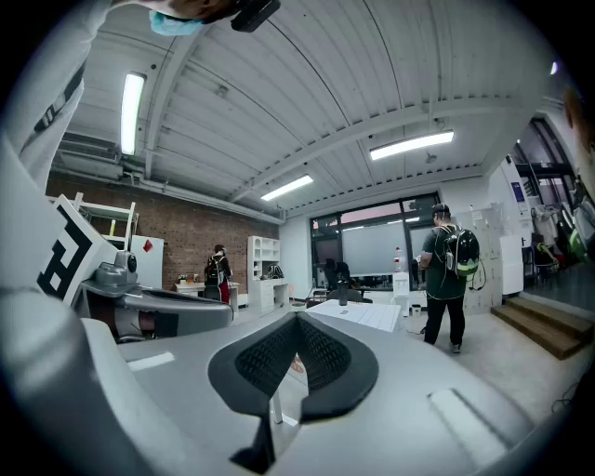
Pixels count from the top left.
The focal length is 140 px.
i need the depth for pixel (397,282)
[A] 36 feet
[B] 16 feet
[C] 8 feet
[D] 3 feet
C
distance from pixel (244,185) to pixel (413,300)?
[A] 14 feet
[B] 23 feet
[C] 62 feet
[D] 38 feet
A
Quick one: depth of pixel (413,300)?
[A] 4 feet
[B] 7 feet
B
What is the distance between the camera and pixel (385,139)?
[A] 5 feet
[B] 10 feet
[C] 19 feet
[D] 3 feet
A
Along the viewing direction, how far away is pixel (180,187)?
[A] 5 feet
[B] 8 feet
B
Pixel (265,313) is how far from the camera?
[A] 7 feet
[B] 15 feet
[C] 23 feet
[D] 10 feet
D
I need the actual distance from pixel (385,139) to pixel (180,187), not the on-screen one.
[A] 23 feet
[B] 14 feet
B
